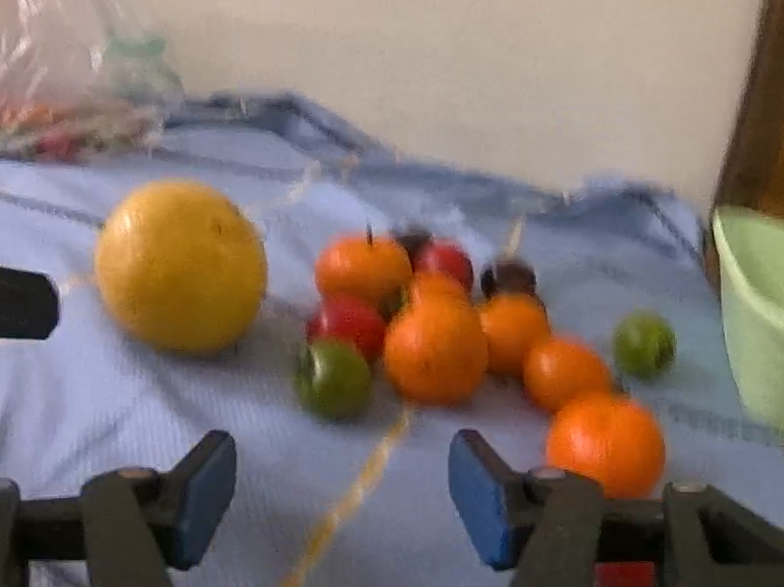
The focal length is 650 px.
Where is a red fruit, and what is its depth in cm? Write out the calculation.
Pixel: (443, 258)
Endpoints: (420, 249), (474, 274)
Apparent span = √((474 − 420)² + (274 − 249)²) = 60 px
Physical span ≈ 2.7 cm
Depth = focal length × physical span / apparent span = 650 × 2.7 / 60 = 29.3 cm
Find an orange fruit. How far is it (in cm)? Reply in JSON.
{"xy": [607, 441], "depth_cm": 17.2}
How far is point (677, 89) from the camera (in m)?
0.419
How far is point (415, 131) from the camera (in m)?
0.509
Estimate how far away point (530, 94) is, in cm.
46.4
